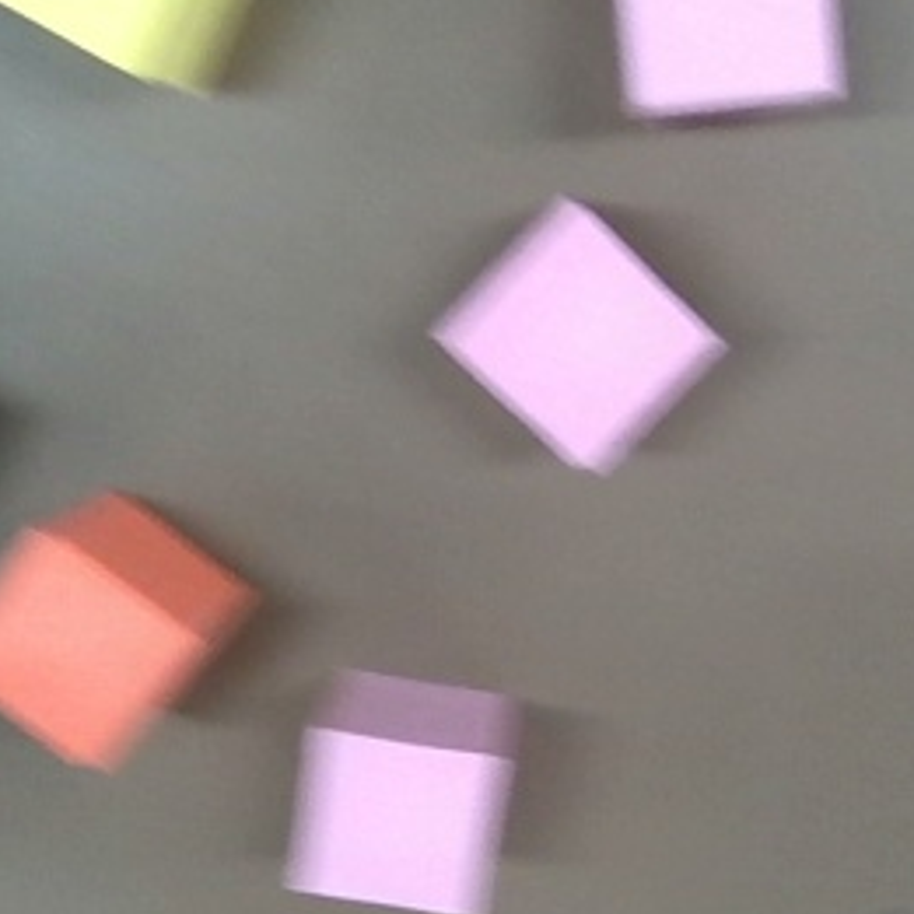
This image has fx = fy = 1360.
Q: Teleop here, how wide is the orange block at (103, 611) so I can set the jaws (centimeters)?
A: 7.1 centimeters
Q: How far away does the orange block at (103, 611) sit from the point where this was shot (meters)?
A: 0.443 meters
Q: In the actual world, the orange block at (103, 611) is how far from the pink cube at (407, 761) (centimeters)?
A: 11.1 centimeters
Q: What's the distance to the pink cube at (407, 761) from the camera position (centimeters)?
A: 45.6 centimeters
